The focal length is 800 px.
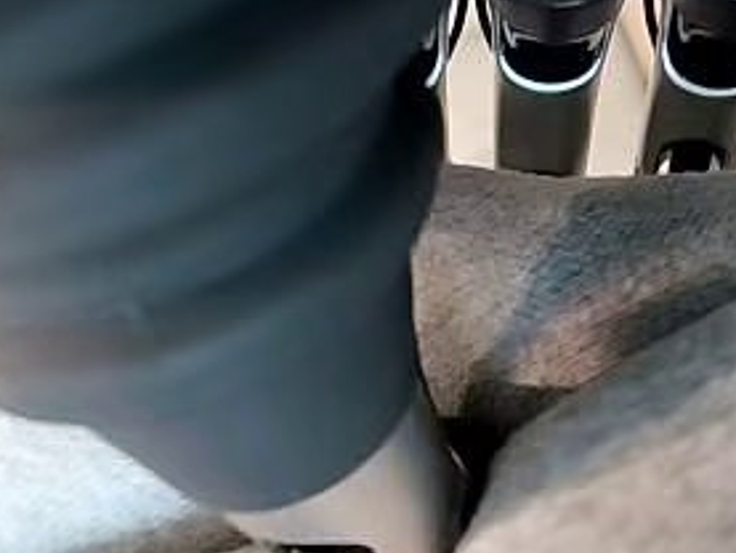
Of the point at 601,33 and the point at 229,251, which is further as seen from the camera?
the point at 601,33

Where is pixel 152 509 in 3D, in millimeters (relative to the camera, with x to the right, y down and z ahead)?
(-29, 32, 112)

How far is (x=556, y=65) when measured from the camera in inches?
5.48

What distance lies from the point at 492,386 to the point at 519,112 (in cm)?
6.8

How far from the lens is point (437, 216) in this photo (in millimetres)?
112

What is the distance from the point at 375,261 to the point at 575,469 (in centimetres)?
4.2

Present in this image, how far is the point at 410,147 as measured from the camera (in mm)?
66

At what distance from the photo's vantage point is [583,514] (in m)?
0.084

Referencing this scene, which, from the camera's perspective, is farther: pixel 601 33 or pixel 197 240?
pixel 601 33

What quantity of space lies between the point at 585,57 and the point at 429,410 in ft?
0.266

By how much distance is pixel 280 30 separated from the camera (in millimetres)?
51

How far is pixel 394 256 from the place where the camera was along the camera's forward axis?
6.6 cm

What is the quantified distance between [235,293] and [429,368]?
56mm

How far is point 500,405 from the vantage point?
0.105 meters

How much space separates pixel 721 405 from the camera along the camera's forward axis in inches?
3.21

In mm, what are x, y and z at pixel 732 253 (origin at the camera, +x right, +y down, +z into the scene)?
(45, -3, 95)

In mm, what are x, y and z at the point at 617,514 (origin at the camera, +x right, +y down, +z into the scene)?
(26, 25, 81)

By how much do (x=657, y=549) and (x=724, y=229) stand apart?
0.137ft

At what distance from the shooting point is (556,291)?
0.338 ft

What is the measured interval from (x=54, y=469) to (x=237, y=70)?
0.079 m

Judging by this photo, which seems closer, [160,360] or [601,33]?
[160,360]
